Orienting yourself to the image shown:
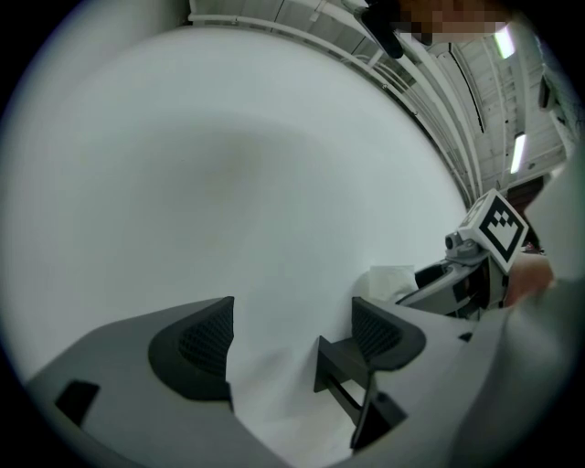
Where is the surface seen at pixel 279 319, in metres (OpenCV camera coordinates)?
(-0.016, 0.093, 0.134)

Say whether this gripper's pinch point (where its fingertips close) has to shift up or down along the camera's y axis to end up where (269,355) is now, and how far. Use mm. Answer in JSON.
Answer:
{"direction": "down", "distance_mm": 81}

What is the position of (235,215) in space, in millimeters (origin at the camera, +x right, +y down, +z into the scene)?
(-62, -19, 139)

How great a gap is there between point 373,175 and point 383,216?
91 mm

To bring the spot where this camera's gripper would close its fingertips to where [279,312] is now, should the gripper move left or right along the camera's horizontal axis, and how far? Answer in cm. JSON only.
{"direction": "left", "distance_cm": 2.4}

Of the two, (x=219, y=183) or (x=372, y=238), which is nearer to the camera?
(x=219, y=183)

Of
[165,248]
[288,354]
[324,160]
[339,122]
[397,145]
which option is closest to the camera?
[165,248]

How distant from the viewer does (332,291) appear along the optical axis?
0.16 meters

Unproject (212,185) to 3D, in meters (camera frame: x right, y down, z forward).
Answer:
(-0.090, -0.053, 0.135)

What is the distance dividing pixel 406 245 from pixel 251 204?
31.8cm

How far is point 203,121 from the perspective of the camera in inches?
5.54

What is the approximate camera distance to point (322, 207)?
18.3 cm

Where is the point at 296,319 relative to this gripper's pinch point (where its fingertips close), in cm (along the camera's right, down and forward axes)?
(-0.5, 4.4, 3.1)

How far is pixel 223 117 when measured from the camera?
0.15 meters

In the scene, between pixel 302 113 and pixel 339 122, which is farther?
pixel 339 122

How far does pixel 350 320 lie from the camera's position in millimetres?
166

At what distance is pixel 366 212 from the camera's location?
21.9 centimetres

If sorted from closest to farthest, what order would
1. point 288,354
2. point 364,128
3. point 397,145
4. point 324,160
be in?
point 288,354, point 324,160, point 364,128, point 397,145

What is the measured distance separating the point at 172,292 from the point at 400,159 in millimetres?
598

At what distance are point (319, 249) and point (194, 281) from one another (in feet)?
0.46

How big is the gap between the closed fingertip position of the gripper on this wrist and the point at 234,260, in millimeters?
75

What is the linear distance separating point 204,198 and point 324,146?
0.671 feet

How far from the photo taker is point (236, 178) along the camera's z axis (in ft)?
0.48

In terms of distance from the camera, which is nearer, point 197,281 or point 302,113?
point 197,281

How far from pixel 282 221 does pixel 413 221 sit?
1.146 ft

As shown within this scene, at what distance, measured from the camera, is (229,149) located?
0.491ft

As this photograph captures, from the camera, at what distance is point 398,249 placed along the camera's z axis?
0.24 meters
